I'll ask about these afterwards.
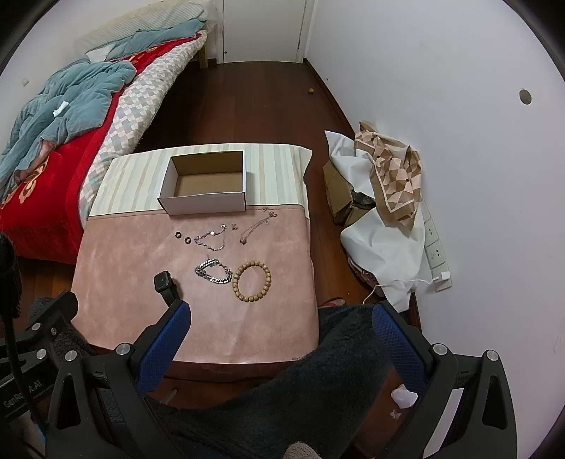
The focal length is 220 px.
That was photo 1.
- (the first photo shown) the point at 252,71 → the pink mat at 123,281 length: 212cm
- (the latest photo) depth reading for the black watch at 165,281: 34cm
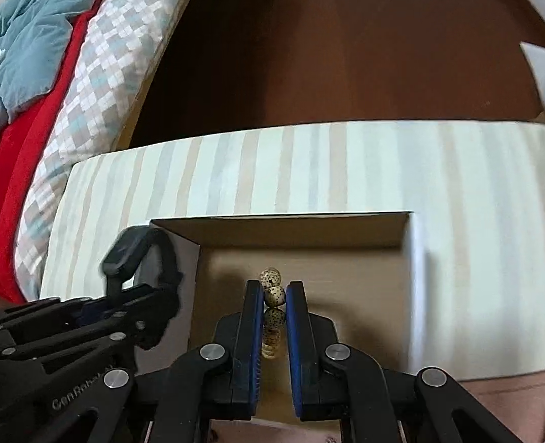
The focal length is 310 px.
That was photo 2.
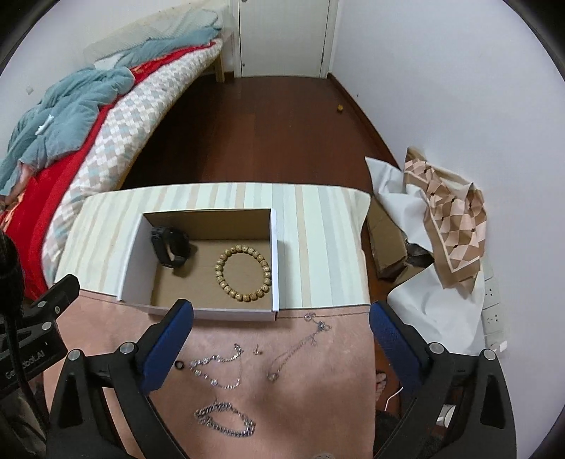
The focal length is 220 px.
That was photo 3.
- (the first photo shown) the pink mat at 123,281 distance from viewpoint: 37cm
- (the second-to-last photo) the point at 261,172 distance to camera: 28cm
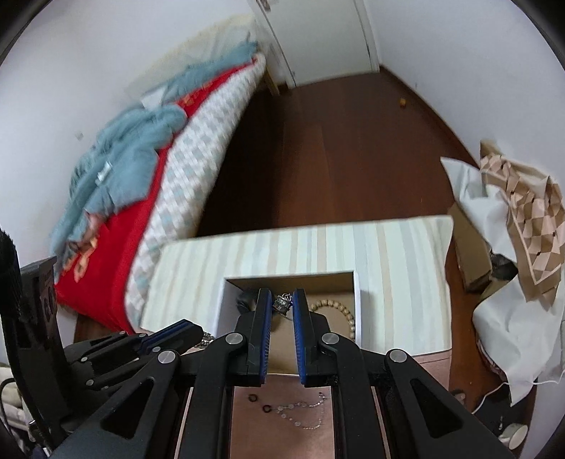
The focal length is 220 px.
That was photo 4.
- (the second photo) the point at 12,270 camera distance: 33cm
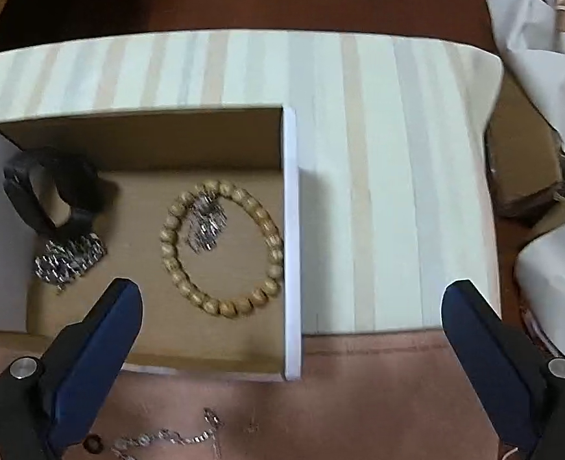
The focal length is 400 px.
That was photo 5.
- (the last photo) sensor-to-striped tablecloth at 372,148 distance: 24cm
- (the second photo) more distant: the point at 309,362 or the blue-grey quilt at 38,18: The blue-grey quilt at 38,18
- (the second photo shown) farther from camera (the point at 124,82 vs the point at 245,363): The point at 124,82
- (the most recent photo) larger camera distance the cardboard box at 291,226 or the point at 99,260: The point at 99,260
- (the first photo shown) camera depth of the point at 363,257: 77cm
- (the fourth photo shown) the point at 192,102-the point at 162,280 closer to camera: The point at 162,280
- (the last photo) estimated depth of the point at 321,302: 22cm
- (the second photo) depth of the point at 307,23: 95cm
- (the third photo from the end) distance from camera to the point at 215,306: 26cm
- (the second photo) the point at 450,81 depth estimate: 71cm
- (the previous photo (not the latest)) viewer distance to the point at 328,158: 111cm
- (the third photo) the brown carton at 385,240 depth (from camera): 66cm
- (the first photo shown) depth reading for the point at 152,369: 6cm
